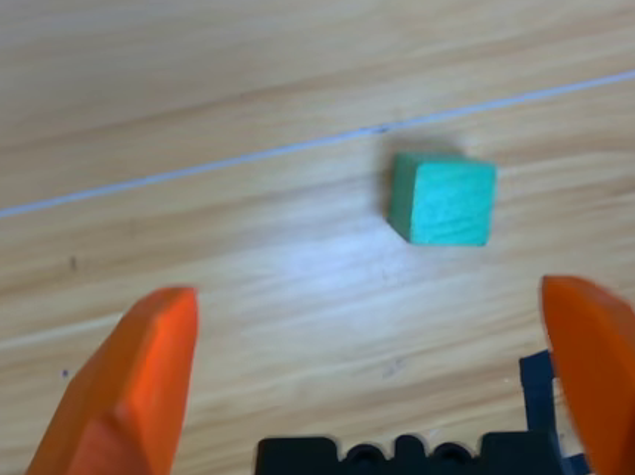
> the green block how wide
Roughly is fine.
Roughly 5 cm
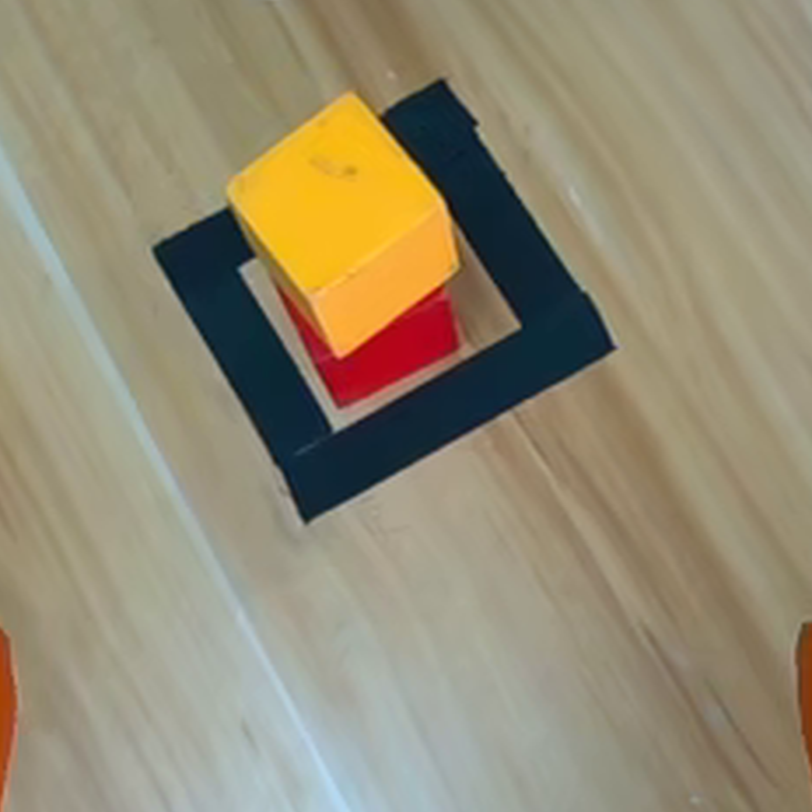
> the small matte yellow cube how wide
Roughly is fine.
Roughly 4 cm
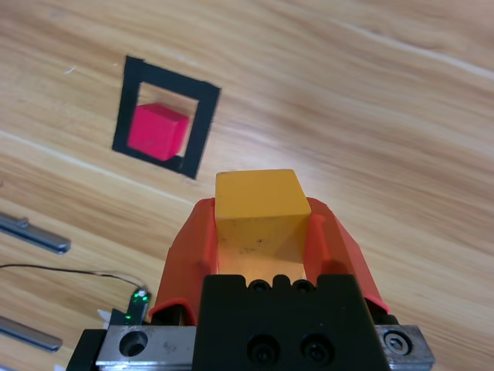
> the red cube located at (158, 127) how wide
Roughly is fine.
Roughly 5 cm
